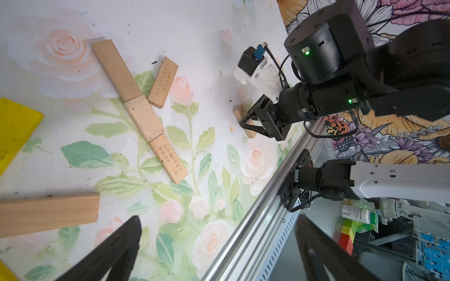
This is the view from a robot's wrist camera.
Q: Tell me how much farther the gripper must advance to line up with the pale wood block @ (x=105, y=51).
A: 167 mm
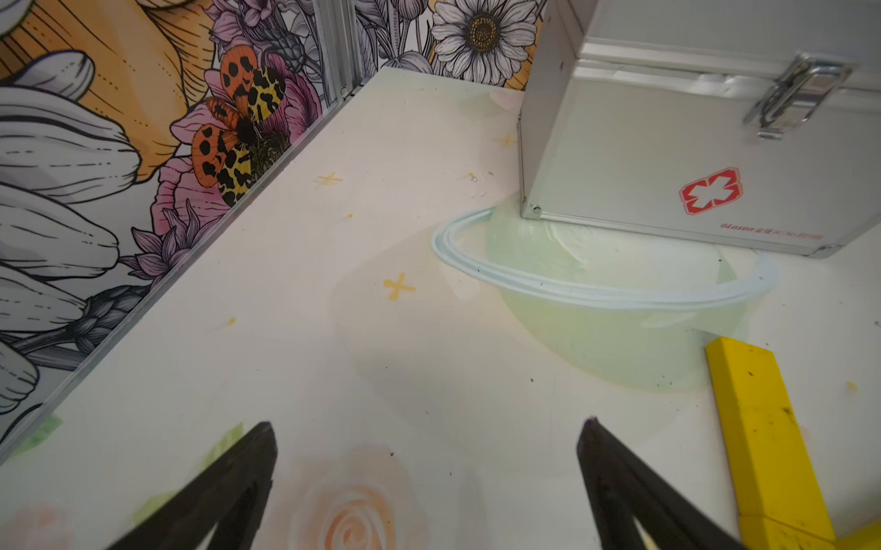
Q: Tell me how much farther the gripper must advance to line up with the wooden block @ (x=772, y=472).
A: 28 mm
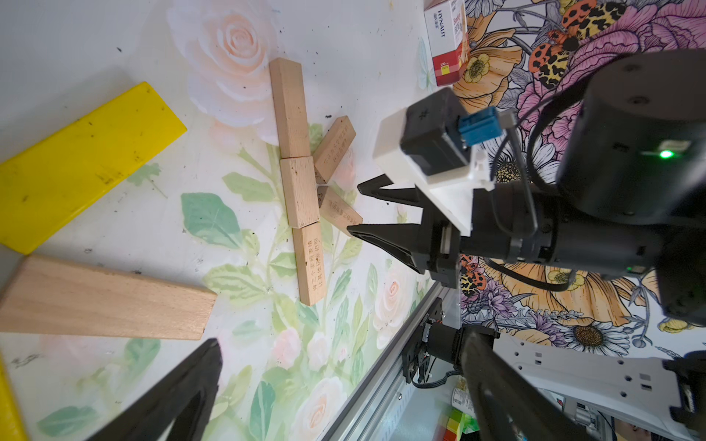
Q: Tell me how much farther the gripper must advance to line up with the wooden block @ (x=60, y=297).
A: 23 mm
